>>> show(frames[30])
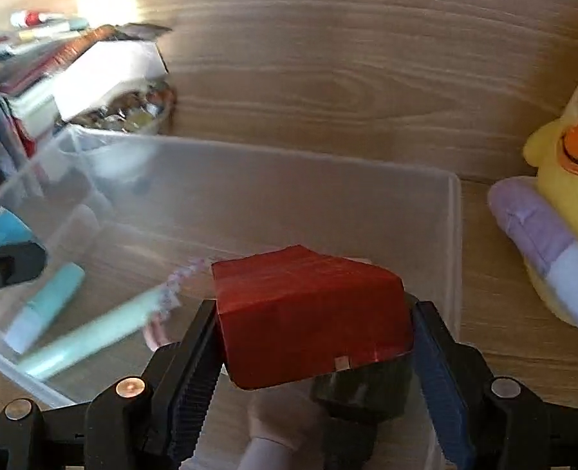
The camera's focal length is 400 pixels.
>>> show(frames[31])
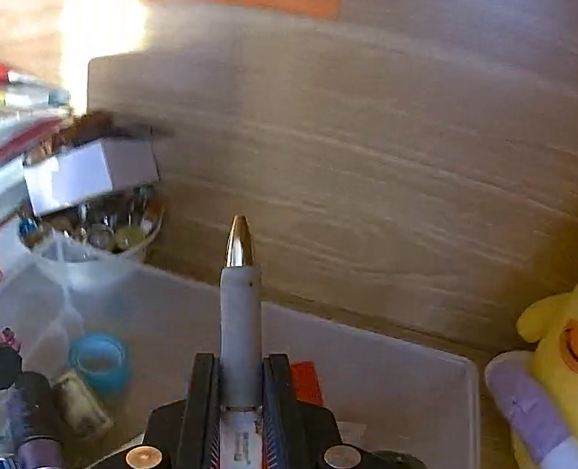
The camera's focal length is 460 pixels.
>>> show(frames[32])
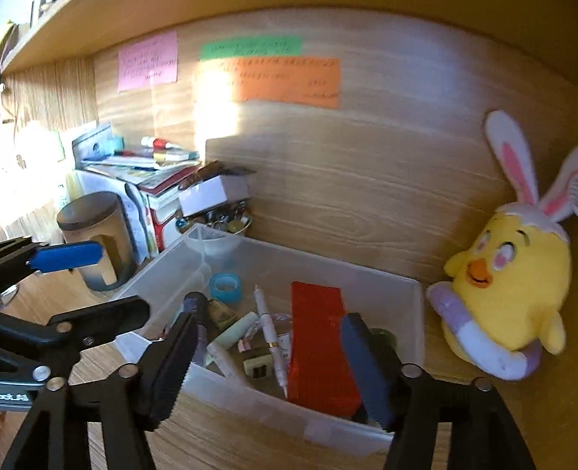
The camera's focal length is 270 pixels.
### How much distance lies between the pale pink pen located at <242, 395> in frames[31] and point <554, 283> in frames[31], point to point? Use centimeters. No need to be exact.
I'd say 29 cm.

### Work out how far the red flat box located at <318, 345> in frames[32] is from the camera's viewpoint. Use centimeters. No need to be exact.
20 cm from the camera.

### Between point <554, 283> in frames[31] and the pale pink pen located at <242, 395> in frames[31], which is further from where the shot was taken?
That would be point <554, 283> in frames[31].

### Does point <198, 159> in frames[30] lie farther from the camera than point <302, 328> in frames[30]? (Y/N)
Y

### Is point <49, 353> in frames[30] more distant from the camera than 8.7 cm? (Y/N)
Y

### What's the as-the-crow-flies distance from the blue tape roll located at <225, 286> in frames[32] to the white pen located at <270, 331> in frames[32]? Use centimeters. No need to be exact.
Somewhere around 10 cm.

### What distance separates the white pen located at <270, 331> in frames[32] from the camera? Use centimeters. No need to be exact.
Looks like 24 cm.

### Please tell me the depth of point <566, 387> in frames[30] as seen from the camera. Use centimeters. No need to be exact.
Its depth is about 16 cm.

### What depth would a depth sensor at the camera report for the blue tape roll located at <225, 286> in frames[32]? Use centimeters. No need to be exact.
31 cm, roughly.

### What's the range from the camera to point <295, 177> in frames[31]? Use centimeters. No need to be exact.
I'd say 32 cm.

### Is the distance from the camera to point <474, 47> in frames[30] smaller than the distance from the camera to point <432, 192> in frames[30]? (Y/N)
N

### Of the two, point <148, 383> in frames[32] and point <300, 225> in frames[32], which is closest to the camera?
Pretty sure it's point <148, 383> in frames[32].

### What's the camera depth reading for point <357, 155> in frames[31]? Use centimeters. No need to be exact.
The camera is 30 cm from point <357, 155> in frames[31].

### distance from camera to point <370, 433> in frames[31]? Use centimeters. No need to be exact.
I'd estimate 26 cm.

